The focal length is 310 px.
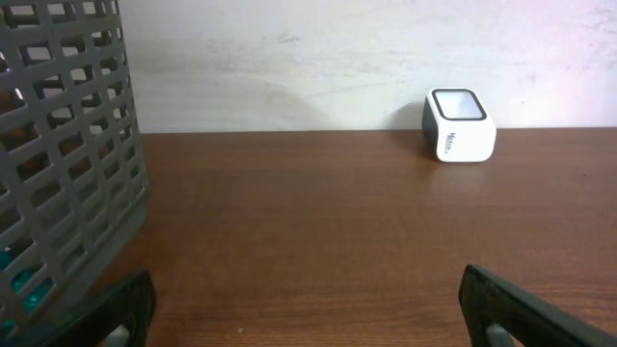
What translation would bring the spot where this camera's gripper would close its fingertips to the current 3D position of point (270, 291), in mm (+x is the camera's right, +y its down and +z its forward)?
(-36, 78, 202)

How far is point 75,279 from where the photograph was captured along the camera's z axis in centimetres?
26.0

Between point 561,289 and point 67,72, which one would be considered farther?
point 561,289

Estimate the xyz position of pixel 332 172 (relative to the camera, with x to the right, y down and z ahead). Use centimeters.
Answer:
(3.5, -0.3, 49.1)

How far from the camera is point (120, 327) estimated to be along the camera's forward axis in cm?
8.0

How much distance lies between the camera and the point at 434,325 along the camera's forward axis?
26.4 centimetres

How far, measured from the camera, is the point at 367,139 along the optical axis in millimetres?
596

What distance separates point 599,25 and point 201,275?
737mm

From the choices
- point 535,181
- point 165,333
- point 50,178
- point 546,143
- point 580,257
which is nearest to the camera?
point 50,178

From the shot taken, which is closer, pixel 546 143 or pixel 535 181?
pixel 535 181

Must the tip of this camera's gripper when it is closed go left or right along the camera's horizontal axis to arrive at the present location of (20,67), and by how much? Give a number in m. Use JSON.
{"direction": "left", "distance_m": 0.174}

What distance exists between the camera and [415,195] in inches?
17.03

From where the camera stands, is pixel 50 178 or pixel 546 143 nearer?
pixel 50 178

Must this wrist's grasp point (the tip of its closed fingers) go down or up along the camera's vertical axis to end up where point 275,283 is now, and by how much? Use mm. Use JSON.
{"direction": "down", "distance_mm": 73}

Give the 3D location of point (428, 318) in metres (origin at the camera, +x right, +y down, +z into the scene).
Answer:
(0.103, 0.125, 0.269)

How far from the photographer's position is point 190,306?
0.934 ft

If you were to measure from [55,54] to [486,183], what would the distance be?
50.3 cm

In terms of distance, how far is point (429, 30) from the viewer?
0.55 metres

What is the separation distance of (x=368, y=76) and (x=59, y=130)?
0.49 meters

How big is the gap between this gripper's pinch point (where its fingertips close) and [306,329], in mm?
195

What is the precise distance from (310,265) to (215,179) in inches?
8.91

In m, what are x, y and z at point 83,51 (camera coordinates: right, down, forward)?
(-0.180, -0.097, 0.246)

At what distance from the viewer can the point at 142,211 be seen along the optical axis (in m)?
0.36

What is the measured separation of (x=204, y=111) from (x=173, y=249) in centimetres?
35.3

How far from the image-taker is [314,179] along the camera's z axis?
472mm

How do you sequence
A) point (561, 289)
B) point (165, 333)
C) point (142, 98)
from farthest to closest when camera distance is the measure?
point (142, 98) → point (561, 289) → point (165, 333)

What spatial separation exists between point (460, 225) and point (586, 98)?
0.47 metres
